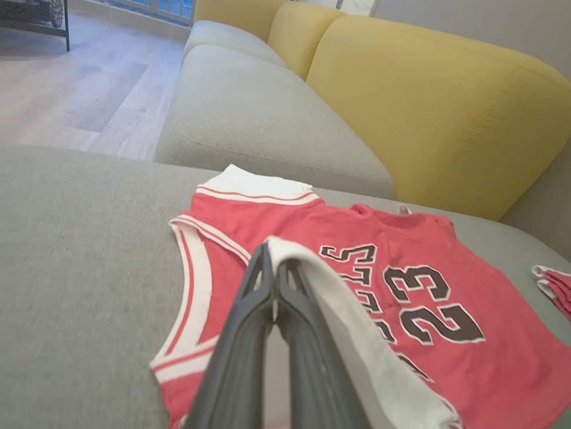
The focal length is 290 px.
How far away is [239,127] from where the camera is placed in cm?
60.3

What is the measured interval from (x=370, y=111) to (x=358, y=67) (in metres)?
0.21

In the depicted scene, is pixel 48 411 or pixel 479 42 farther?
pixel 479 42

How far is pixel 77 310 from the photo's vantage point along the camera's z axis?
0.632ft

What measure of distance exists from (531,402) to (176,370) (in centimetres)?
26.2

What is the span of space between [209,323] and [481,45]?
2.743 ft

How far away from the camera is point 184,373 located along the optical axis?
0.594 ft

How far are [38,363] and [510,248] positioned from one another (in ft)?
2.11

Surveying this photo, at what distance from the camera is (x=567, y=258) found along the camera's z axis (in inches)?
26.81

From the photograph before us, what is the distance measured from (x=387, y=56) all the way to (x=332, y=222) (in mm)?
756

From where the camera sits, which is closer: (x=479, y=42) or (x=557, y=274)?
(x=557, y=274)

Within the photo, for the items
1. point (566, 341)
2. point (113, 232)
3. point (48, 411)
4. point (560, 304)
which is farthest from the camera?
point (560, 304)

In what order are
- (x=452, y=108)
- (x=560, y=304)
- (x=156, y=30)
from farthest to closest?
(x=156, y=30)
(x=452, y=108)
(x=560, y=304)

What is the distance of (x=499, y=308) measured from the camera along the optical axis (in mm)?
322

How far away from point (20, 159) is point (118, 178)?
111 millimetres

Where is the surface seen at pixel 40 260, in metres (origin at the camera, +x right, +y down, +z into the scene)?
(-0.191, 0.036, 0.212)

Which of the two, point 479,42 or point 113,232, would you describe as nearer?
point 113,232

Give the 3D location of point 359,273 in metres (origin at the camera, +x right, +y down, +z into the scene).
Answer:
(0.074, 0.060, 0.300)

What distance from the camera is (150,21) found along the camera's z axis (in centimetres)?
264.8

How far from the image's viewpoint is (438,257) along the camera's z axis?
369 millimetres

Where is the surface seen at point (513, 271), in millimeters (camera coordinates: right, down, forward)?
(334, 83, 434)

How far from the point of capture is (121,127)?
1128mm

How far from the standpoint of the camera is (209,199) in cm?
32.4
